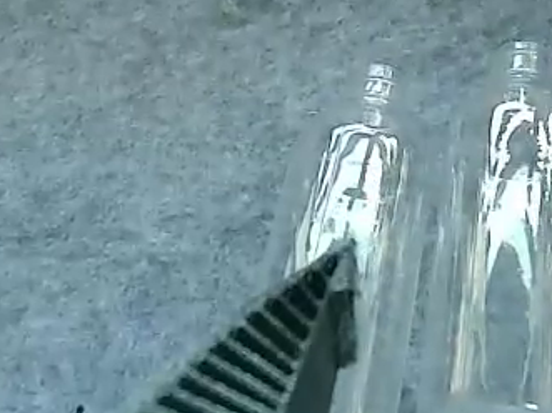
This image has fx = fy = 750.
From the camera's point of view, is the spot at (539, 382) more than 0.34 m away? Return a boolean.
false
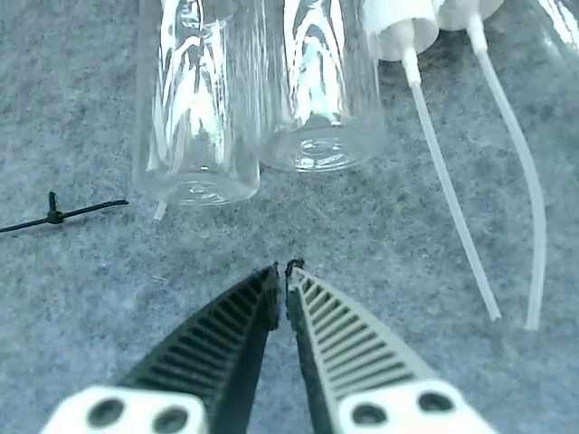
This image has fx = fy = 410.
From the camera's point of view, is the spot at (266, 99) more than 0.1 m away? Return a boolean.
true
